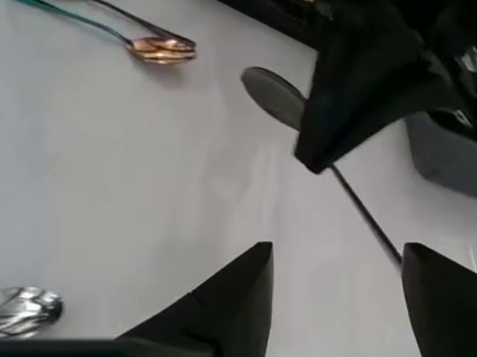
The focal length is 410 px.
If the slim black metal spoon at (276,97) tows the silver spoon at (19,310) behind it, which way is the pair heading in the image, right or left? right
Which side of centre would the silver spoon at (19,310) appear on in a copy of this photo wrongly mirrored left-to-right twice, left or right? left
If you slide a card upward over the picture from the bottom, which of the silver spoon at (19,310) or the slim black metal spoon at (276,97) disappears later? the slim black metal spoon
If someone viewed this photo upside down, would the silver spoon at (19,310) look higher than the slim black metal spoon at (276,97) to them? yes
